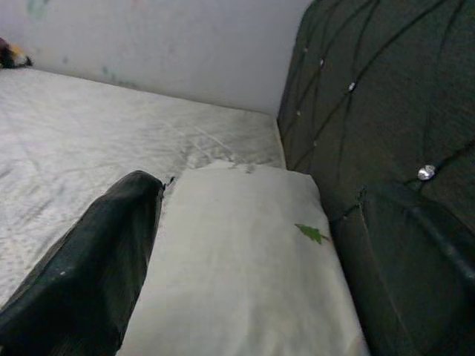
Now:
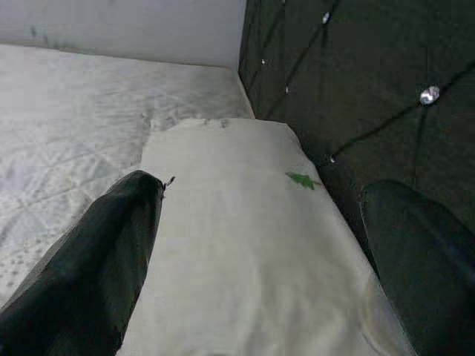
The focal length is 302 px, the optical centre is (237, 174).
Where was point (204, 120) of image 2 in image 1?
[232, 164]
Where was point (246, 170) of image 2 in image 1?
[258, 216]
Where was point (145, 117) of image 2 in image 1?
[183, 153]
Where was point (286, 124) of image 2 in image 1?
[310, 176]
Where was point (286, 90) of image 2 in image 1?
[315, 144]
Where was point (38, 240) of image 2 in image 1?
hidden
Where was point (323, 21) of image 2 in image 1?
[349, 89]
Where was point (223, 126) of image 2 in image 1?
[248, 172]
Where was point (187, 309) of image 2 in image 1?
[180, 335]
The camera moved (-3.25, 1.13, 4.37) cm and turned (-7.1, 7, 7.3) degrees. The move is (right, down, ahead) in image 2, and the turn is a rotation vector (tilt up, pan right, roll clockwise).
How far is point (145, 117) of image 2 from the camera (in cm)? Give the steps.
In image 1: (183, 153)
Lens distortion: small
With the camera's turn undone = (183, 153) rotated by (7.1, -7, -7.3) degrees = (138, 124)
Shift in x = 138 - 145 = -7 px, too small to triangulate
Estimated depth: about 87.9 cm
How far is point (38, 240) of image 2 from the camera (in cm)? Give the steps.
In image 1: hidden, so can't triangulate
Estimated depth: about 49.3 cm
